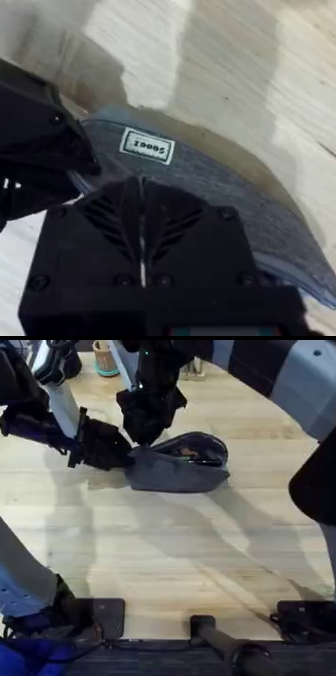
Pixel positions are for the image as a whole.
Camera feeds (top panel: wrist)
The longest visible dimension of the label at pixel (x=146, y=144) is 0.04m.
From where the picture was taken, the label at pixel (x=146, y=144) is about 0.24m away.
